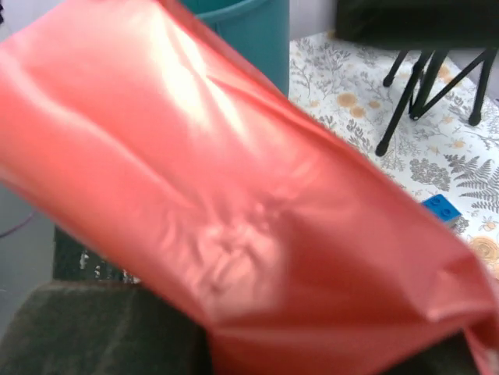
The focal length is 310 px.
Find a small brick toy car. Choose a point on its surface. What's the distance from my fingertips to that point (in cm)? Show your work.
Where the fingertips would meet: pixel (246, 230), depth ≈ 14.9 cm
Small brick toy car: pixel (437, 203), depth ≈ 34.7 cm
Ahead = object depth - fingertip depth = 34.7 - 14.9 = 19.8 cm
Right of the fingertips ≈ 21.6 cm
Down from the fingertips ≈ -0.5 cm
Straight-line distance = √(ahead² + right² + down²) = √(19.8² + 21.6² + (-0.5)²) = 29.3 cm
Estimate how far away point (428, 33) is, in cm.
11.3
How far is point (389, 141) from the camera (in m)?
0.52
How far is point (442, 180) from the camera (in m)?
0.50
